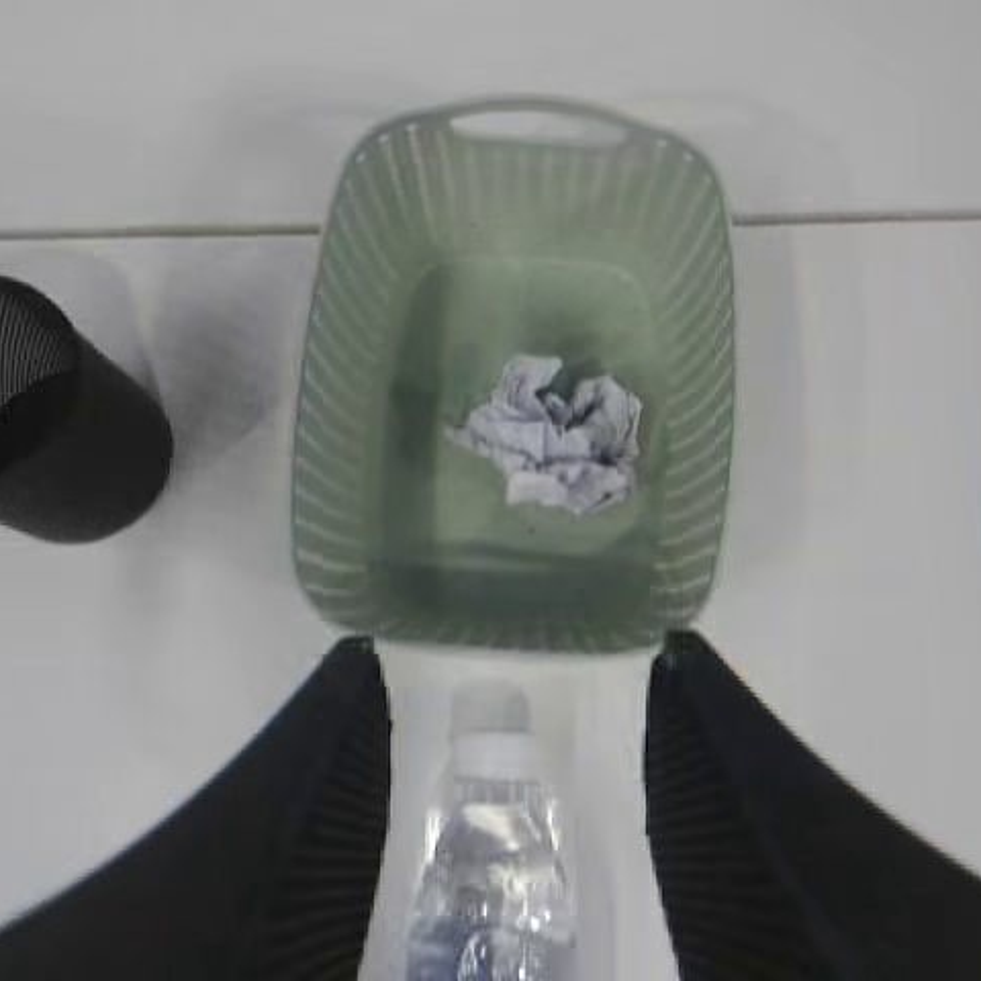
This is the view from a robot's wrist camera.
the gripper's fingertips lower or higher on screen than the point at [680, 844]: higher
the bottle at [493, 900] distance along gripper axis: 15.1cm
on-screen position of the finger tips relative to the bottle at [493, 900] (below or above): above
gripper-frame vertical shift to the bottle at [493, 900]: 20.9cm down
